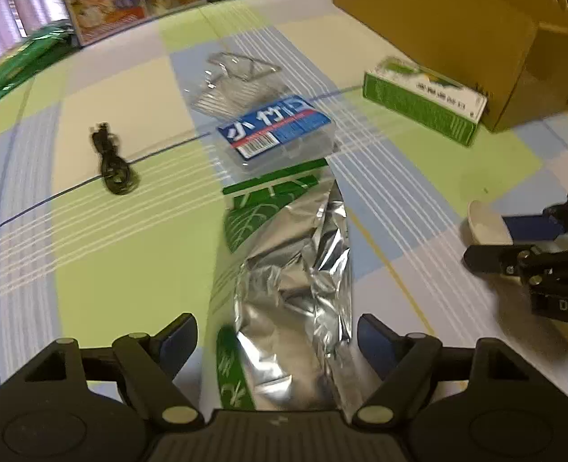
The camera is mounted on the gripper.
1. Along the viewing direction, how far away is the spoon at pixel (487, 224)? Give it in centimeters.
Around 19.8 cm.
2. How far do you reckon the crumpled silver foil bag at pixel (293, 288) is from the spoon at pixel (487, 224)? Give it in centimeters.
Just about 15.3 cm.
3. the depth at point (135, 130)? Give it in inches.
11.0 in or so.
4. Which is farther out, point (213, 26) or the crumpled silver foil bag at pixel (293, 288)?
That would be point (213, 26).
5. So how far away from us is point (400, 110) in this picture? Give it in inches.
Around 11.2 in.
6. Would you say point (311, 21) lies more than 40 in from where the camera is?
No
